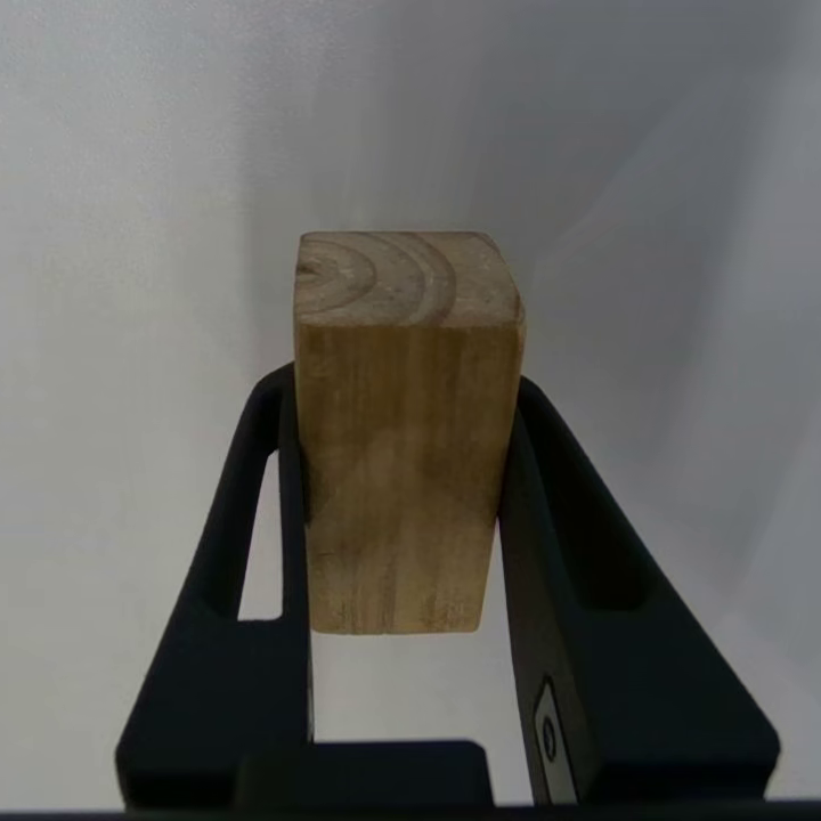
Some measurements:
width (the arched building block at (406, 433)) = 2.9cm.
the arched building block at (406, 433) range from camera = 10.2cm.
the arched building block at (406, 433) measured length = 6.5cm.
